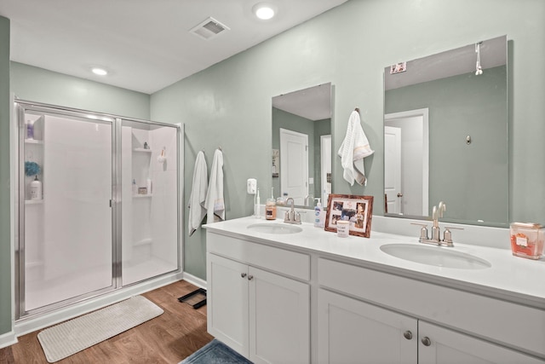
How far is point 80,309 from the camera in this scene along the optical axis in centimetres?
230

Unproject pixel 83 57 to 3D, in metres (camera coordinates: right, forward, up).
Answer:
(-1.87, 2.54, 1.23)

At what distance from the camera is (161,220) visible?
2.97m

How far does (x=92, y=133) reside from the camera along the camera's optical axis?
248 cm

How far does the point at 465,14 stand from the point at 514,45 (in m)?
0.29

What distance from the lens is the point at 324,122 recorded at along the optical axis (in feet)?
6.13

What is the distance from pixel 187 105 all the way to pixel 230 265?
6.95 feet

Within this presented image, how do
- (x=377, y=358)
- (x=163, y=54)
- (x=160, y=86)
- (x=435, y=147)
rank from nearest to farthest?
(x=377, y=358)
(x=435, y=147)
(x=163, y=54)
(x=160, y=86)

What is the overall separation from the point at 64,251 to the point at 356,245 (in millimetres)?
2665

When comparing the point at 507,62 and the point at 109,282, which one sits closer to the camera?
the point at 507,62

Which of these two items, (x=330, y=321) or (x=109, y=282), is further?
(x=109, y=282)

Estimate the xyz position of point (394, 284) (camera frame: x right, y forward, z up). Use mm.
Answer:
(498, 1044, -416)

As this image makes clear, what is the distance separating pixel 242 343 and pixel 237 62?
2.34m

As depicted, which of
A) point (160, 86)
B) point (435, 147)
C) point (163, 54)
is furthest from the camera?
point (160, 86)

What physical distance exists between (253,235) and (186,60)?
206cm

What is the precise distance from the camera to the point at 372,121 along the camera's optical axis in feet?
5.36

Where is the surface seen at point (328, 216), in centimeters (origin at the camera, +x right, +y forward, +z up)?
(37, 170, -23)

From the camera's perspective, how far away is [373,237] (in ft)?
4.90

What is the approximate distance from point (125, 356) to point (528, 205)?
2.51m

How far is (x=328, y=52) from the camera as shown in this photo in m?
1.83

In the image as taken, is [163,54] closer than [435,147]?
No

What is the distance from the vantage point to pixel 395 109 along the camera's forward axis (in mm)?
1548

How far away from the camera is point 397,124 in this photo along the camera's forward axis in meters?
1.55
